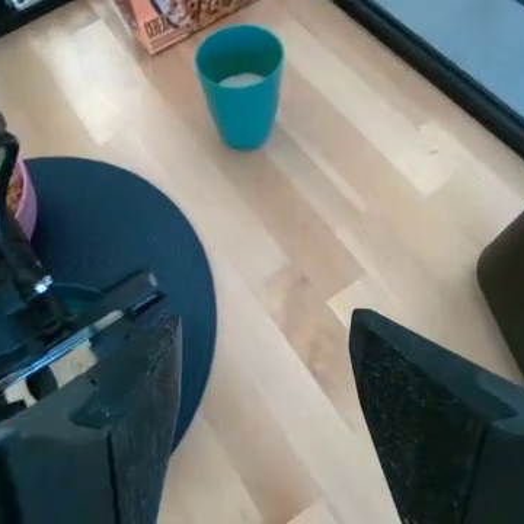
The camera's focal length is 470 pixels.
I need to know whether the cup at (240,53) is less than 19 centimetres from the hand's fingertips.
No.
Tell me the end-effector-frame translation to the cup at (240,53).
Right by 1.2 centimetres / up by 8.5 centimetres / forward by 39.9 centimetres.
